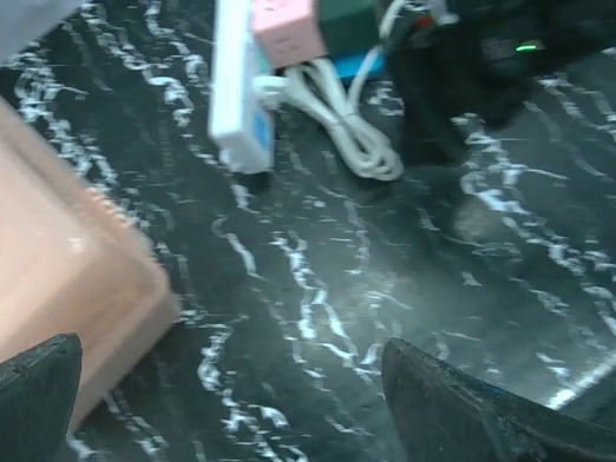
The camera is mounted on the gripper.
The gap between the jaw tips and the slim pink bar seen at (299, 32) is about 0.45 m.
